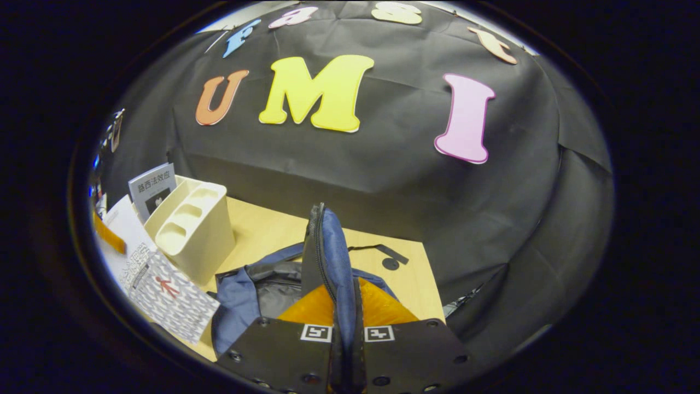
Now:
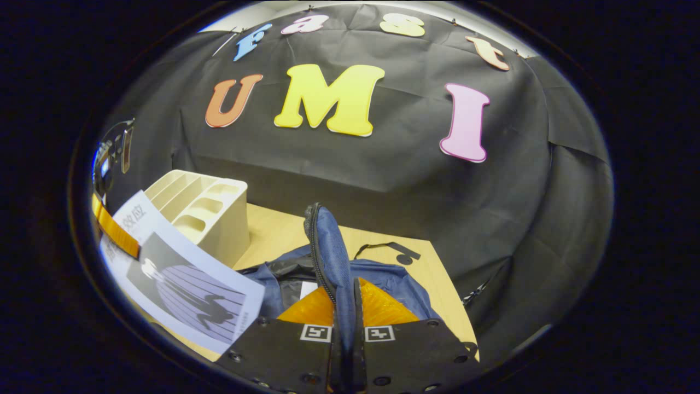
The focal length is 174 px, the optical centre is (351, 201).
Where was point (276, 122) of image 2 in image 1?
[261, 119]
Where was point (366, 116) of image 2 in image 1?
[352, 110]
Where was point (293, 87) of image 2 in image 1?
[277, 81]
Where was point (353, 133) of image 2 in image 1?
[338, 129]
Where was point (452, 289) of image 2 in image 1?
[436, 296]
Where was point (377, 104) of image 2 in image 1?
[365, 97]
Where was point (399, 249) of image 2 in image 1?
[387, 252]
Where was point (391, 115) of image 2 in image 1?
[380, 108]
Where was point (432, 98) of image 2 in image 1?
[429, 89]
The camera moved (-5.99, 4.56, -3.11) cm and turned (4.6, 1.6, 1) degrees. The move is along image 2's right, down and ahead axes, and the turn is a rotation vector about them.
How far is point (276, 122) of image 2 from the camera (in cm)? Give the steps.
Same point in image 1: (261, 119)
Lens distortion: too large to triangulate
Estimated depth: about 53.2 cm
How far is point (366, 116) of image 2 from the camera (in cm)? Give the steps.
Same point in image 1: (352, 110)
Lens distortion: too large to triangulate
Estimated depth: about 49.2 cm
